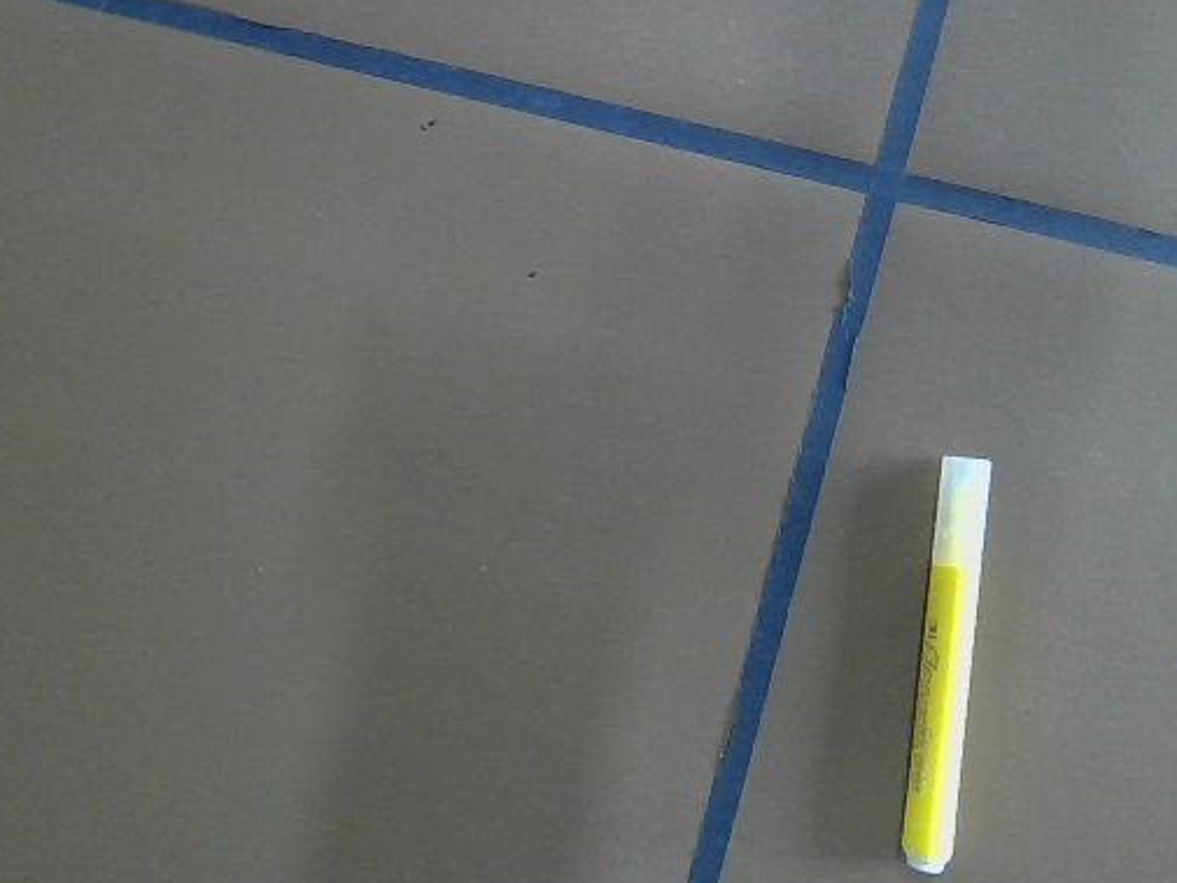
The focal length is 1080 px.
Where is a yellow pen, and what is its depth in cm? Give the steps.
Pixel: (931, 804)
Edge pixels: (924, 872), (966, 457)
Size in pixels = √((966 - 924)² + (872 - 457)²) = 417 px
Real size ≈ 13.4 cm
Depth = focal length × real size / size in pixels = 1080 × 13.4 / 417 = 34.7 cm
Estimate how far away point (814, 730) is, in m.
0.361
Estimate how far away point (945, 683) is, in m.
0.349
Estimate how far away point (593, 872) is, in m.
0.363
